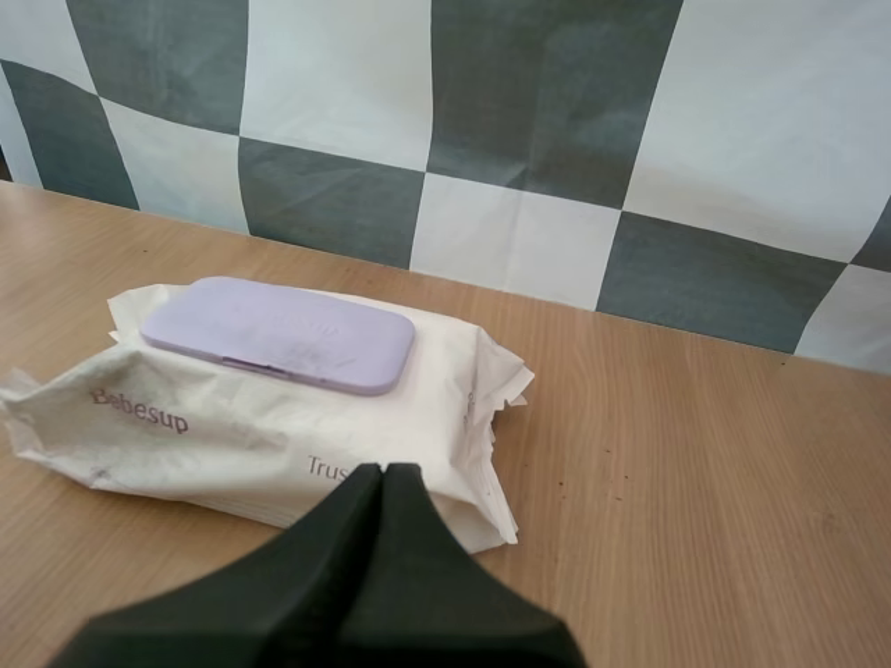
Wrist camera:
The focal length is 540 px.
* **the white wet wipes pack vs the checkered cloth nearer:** the white wet wipes pack
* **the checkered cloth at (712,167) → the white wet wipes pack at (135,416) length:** 37 centimeters
